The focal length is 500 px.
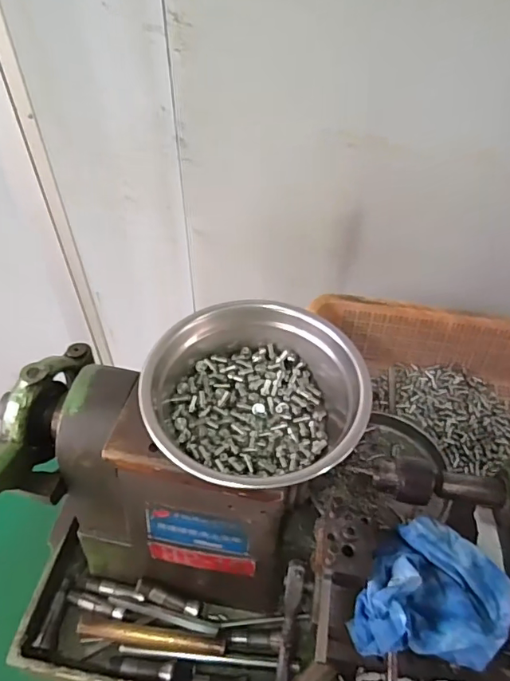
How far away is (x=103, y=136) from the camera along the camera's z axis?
72.6 centimetres

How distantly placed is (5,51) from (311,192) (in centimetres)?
44.5

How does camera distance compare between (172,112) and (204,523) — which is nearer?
(204,523)

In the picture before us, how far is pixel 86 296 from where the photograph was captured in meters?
0.995

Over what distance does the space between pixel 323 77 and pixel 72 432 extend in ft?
1.715

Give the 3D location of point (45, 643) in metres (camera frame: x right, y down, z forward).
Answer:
(-0.230, 0.332, 0.549)

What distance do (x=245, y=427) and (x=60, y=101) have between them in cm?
56.3

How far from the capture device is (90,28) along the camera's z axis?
2.040 feet

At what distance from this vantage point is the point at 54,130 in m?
0.731

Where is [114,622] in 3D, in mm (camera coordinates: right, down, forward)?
(-158, 317, 561)

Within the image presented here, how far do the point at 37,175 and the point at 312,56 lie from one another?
1.507 ft

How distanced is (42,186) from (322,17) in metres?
0.489

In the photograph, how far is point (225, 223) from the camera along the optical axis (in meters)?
0.790

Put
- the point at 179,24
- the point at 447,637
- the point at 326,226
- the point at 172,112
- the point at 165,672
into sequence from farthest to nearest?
1. the point at 326,226
2. the point at 172,112
3. the point at 179,24
4. the point at 165,672
5. the point at 447,637

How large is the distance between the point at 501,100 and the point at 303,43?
74.3 centimetres

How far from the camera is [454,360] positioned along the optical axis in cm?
76.5

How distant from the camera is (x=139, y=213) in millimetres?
820

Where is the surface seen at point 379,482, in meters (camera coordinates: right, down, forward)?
(0.111, 0.127, 0.445)

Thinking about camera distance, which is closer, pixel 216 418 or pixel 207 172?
pixel 216 418

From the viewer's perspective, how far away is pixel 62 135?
2.415 ft

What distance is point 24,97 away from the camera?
2.280 feet

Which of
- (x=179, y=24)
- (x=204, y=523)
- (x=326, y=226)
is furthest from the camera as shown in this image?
(x=326, y=226)

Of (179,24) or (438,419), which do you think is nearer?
(179,24)
